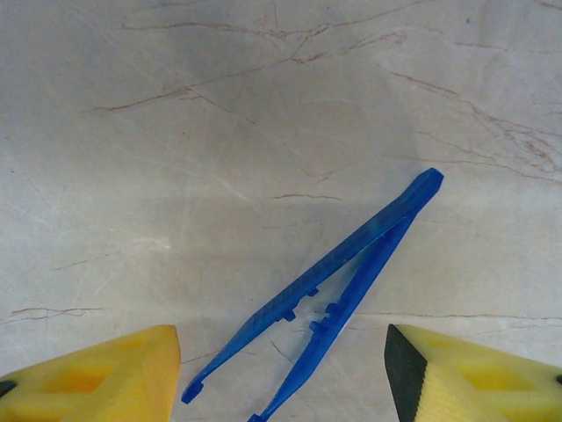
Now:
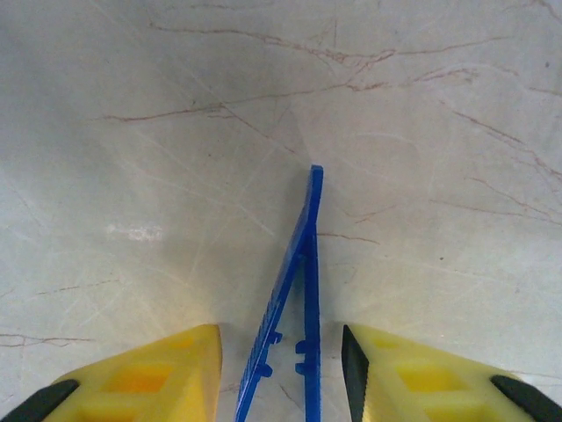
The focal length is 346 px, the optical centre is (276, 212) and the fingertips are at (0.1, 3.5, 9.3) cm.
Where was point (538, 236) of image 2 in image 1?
[488, 180]
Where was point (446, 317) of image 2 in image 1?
[414, 266]
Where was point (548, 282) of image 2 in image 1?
[505, 224]
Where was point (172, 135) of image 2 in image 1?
[151, 119]
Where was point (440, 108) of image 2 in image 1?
[377, 70]
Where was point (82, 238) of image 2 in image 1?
[86, 216]
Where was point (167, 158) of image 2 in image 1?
[149, 139]
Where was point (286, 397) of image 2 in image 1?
[277, 352]
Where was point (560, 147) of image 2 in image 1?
[493, 94]
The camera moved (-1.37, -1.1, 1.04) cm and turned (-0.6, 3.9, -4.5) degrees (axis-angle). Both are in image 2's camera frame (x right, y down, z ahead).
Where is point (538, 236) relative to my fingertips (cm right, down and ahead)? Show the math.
Match in image 1: (488, 180)
Lens distortion: small
Corrected for the turn = (488, 180) rotated by (0.6, -3.9, 4.5) degrees = (459, 193)
Disparity in x = 459 - 538 = -79 px
Pixels from centre = 459 - 276 = 183 px
Depth = (focal length · move right - pixels from centre · move ahead) / disparity = (346 · (-1.37) - 183 · 1.04) / (-79) = (-474.02 - 190.32) / (-79) = -664.34 / (-79) = 8.4 cm
Right of the camera = (x - centre x) · depth / focal length = (538 - 276) · 8.4 / 346 = 6.4 cm
Down from the camera = (y - centre y) · depth / focal length = (236 - 212) · 8.4 / 346 = 0.6 cm
Offset = (right, down, depth) - fingertips = (6.4, 0.6, 8.4) - (0.1, 3.5, 9.3) = (6.3, -2.9, -0.9) cm
Between the fingers? no
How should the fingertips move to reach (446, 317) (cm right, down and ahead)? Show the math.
Match in image 1: (414, 266)
Lens distortion: small
Corrected for the turn = (414, 266) rotated by (0.6, -3.9, 4.5) degrees = (383, 271)
Disparity in x = 383 - 446 = -63 px
Pixels from centre = 383 - 276 = 107 px
Depth = (focal length · move right - pixels from centre · move ahead) / disparity = (346 · (-1.37) - 107 · 1.04) / (-63) = (-474.02 - 111.28) / (-63) = -585.3 / (-63) = 9.3 cm
Right of the camera = (x - centre x) · depth / focal length = (446 - 276) · 9.3 / 346 = 4.6 cm
Down from the camera = (y - centre y) · depth / focal length = (317 - 212) · 9.3 / 346 = 2.8 cm
Offset = (right, down, depth) - fingertips = (4.6, 2.8, 9.3) - (0.1, 3.5, 9.3) = (4.5, -0.7, 0.0) cm
Between the fingers? maybe
